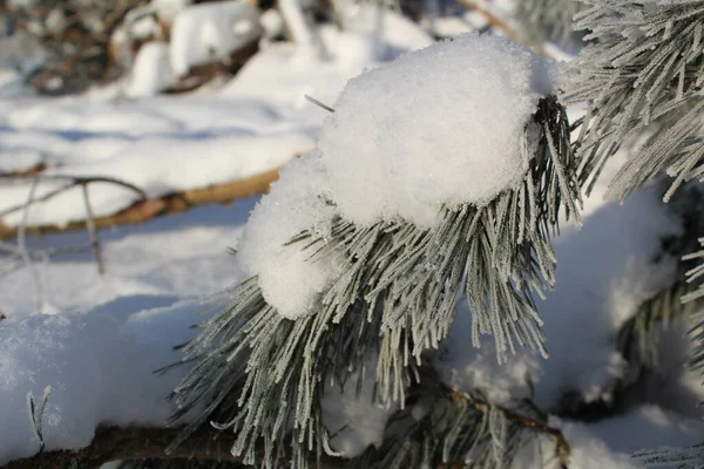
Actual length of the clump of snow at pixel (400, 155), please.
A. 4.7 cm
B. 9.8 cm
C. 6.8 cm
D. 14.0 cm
D. 14.0 cm
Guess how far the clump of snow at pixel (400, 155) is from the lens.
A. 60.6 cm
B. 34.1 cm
B. 34.1 cm
